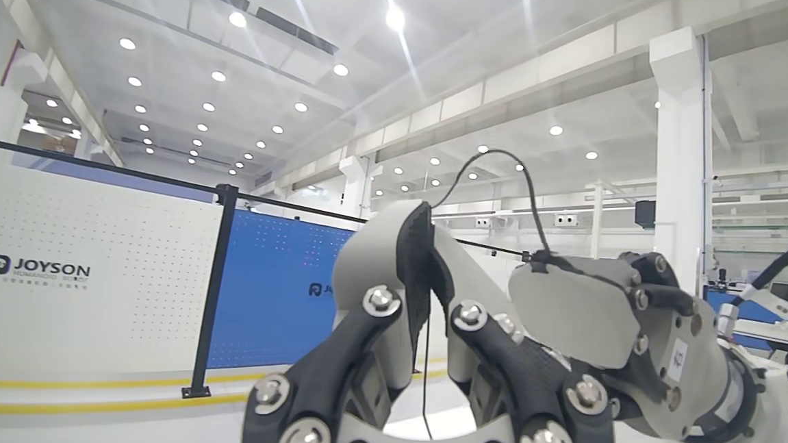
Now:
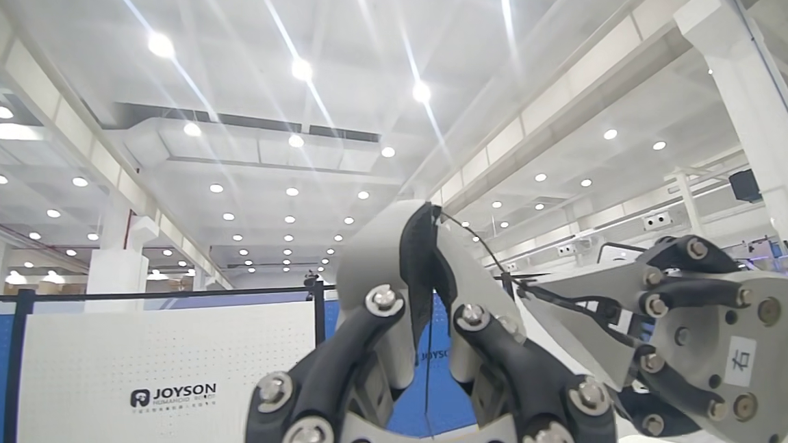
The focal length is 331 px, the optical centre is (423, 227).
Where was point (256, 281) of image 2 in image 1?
[153, 164]
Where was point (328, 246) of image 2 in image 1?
[247, 150]
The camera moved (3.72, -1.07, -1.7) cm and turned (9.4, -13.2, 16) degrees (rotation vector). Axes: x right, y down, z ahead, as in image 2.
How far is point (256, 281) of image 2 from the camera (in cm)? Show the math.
Match in image 1: (153, 164)
Lens distortion: too large to triangulate
Estimated depth ≈ 709.5 cm
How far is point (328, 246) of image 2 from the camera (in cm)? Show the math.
Match in image 1: (247, 150)
Lens distortion: small
With the camera's turn undone = (247, 150) rotated by (-9.4, 13.2, -16) degrees = (331, 245)
Disparity in x = 331 - 328 = 3 px, too small to triangulate
Estimated depth ≈ 716.3 cm
